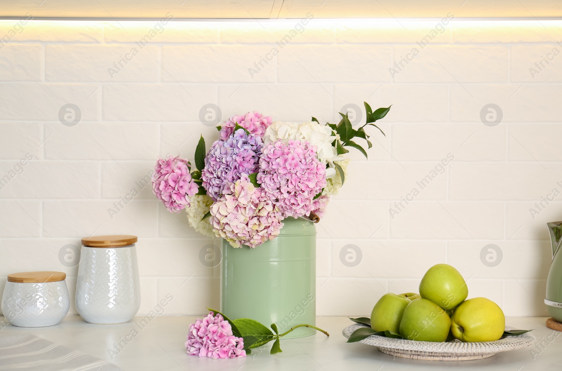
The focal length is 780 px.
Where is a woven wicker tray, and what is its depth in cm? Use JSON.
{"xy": [443, 348], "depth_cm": 107.0}
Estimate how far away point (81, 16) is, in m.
1.383
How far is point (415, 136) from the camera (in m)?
1.396
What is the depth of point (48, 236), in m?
1.392
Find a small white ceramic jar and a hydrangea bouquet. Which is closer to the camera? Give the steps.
Small white ceramic jar: pixel (108, 280), depth ≈ 128.3 cm
Hydrangea bouquet: pixel (260, 175), depth ≈ 115.0 cm
Depths: 115.0 < 128.3
Closer to the camera: hydrangea bouquet
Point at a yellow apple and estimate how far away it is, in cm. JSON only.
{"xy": [477, 321], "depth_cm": 109.6}
